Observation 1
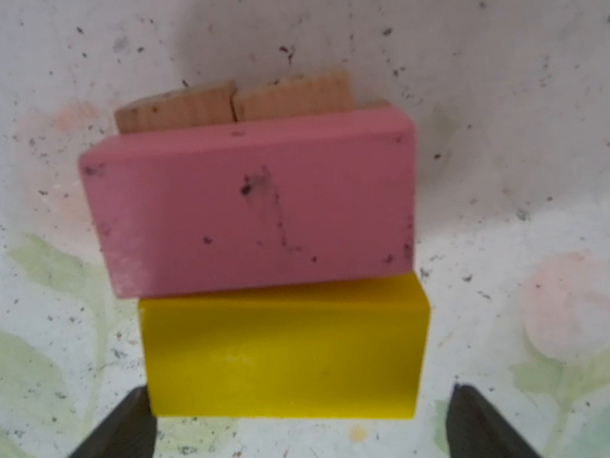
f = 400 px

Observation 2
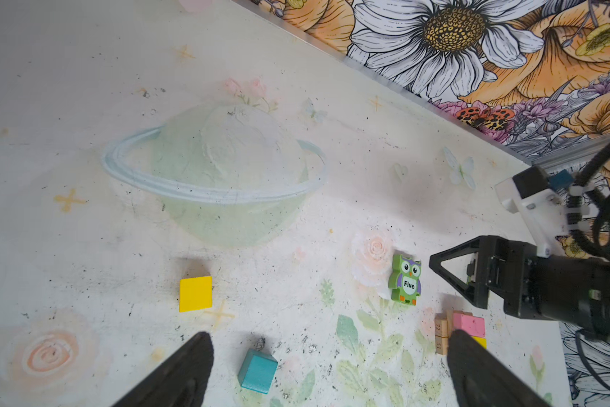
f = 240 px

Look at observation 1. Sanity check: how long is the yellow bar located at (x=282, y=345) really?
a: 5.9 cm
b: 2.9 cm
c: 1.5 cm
a

